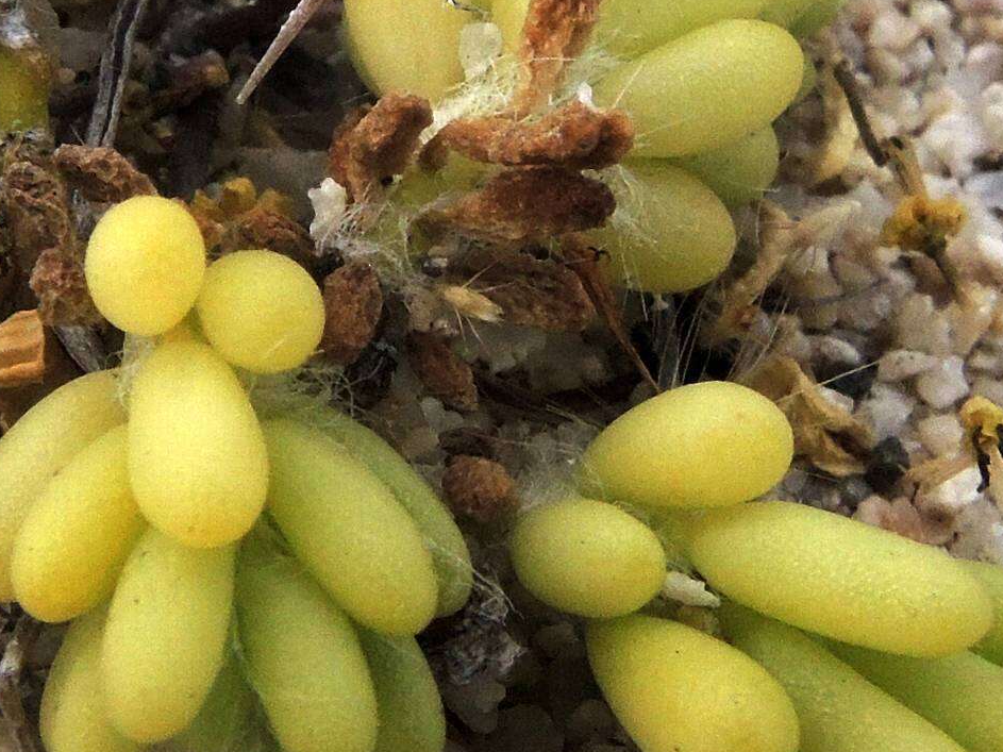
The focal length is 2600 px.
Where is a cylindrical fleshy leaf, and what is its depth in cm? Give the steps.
Location: (835, 578)
Edges: (669, 527), (988, 620)
Apparent size = sqrt((988 - 669)^2 + (620 - 527)^2) = 332 px
Actual size ≈ 1.4 cm
Distance from the camera = focal length * actual size / apparent size = 2600 * 1.4 / 332 = 11.0 cm
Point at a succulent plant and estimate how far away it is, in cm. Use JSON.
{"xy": [824, 675], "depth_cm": 11.1}
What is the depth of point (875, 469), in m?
0.13
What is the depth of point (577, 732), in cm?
12.1
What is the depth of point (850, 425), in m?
0.13
